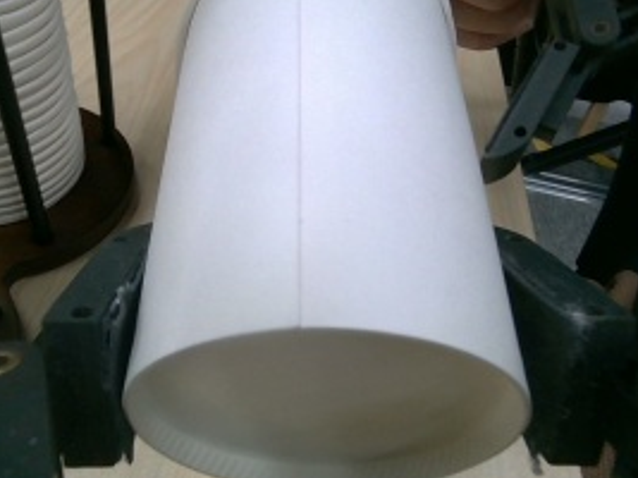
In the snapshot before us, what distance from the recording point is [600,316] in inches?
2.60

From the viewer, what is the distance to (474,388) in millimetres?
66

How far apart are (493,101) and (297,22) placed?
316 mm

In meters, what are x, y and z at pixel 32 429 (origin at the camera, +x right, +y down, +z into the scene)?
(-0.029, 0.020, 0.051)

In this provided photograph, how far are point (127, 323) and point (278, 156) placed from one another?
3.2 centimetres

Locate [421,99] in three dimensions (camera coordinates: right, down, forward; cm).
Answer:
(1.4, -2.0, 7.5)

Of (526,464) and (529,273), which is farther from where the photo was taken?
(526,464)

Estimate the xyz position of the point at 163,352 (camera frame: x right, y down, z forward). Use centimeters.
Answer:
(-1.8, 1.3, 5.7)

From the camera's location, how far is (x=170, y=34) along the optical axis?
339 mm

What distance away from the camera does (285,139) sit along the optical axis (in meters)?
0.064

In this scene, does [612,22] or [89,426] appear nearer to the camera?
[89,426]

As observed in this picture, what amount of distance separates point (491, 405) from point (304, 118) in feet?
0.144

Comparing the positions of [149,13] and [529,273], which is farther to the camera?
[149,13]

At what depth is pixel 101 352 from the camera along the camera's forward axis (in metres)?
0.064

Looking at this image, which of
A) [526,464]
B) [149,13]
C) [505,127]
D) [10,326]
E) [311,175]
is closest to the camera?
[311,175]

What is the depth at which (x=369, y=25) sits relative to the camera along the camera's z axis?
3.05 inches

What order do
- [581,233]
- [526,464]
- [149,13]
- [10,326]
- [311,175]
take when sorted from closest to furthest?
1. [311,175]
2. [10,326]
3. [526,464]
4. [149,13]
5. [581,233]

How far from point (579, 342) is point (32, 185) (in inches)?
6.83

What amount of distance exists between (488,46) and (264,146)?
0.644 ft

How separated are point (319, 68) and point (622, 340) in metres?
0.051

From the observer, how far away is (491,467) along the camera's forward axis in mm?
191

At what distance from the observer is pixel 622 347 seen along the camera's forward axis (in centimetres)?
6.7

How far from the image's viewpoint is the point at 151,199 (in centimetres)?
24.0
